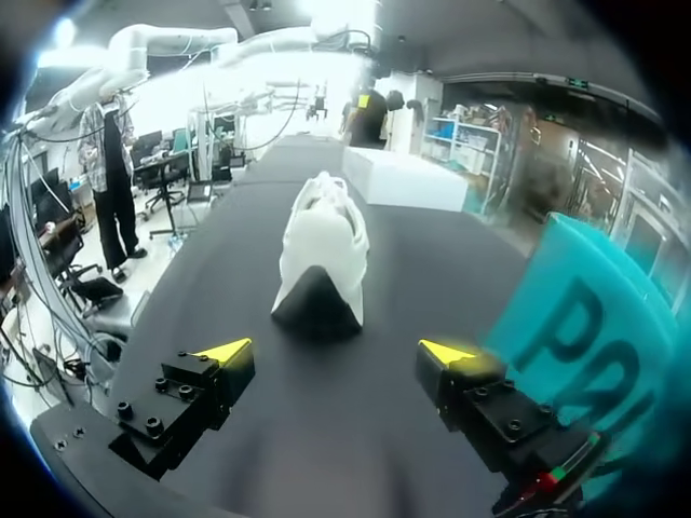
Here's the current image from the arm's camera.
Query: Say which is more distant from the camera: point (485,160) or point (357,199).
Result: Point (485,160)
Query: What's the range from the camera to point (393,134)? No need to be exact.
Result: ~4271 mm
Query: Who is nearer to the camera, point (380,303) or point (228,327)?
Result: Point (228,327)
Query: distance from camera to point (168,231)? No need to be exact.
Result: ~1789 mm
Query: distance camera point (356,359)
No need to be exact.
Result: ~194 mm
